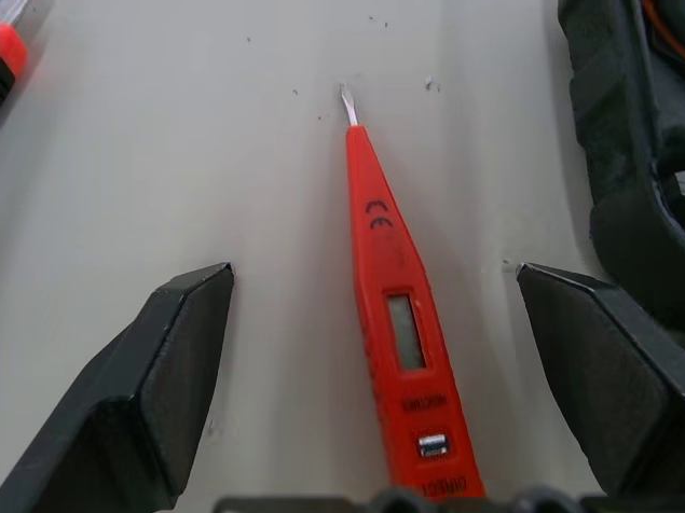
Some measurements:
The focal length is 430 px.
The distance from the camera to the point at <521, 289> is 4.1 inches.
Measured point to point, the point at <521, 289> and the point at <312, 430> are 2.3 inches apart.
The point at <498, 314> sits 4.0 inches from the camera.
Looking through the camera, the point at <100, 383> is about 2.3 inches away.
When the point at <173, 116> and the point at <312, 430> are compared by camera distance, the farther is the point at <173, 116>.
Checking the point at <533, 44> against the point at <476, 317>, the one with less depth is the point at <476, 317>.
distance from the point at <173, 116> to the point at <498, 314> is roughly 4.1 inches
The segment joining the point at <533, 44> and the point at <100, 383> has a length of 6.0 inches.
